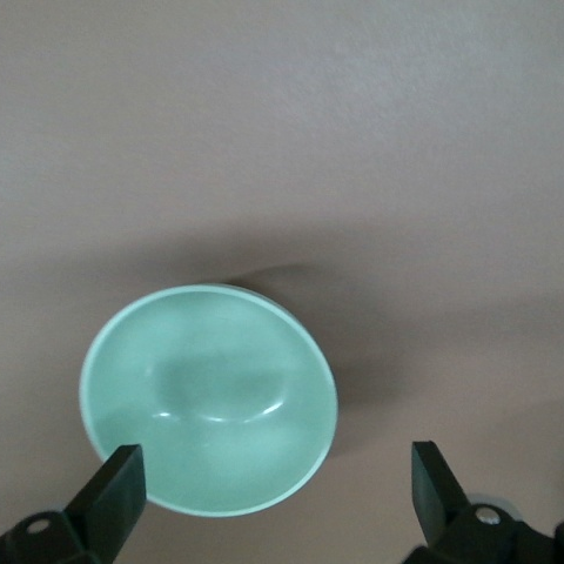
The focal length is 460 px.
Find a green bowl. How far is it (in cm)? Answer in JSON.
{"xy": [203, 373], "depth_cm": 28.7}
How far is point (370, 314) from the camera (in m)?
0.280
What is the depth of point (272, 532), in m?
0.325
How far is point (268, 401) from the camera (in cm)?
29.0
